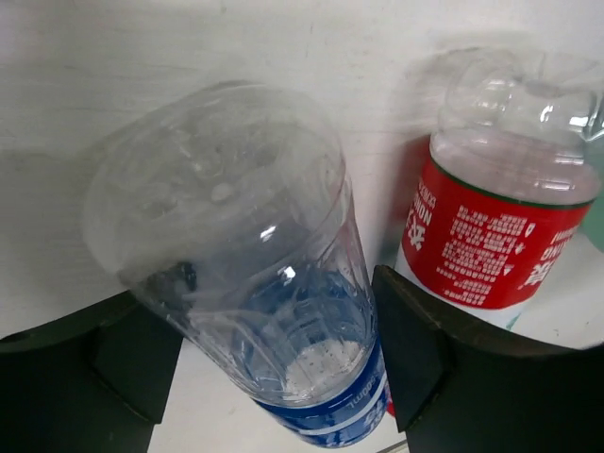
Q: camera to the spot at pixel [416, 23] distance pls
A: ~12.6 centimetres
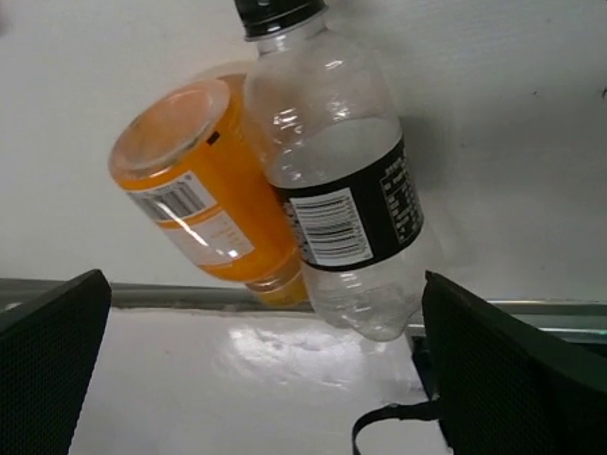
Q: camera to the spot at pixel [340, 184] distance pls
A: ~19.5 centimetres
